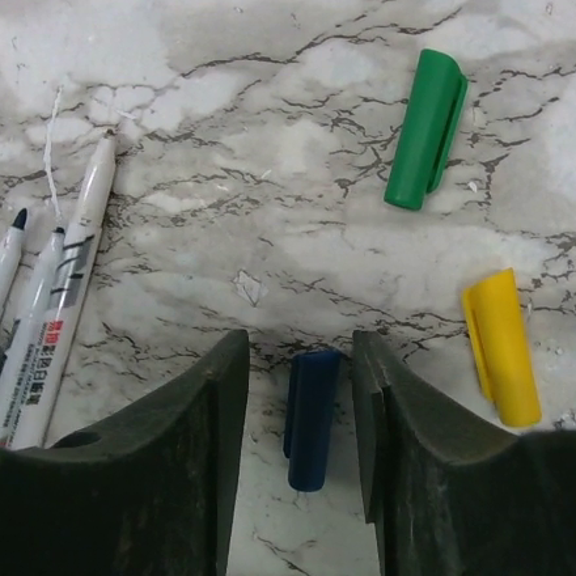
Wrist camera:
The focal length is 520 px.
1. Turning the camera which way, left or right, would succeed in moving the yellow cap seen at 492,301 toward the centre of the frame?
right
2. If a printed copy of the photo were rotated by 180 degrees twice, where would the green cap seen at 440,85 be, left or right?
right
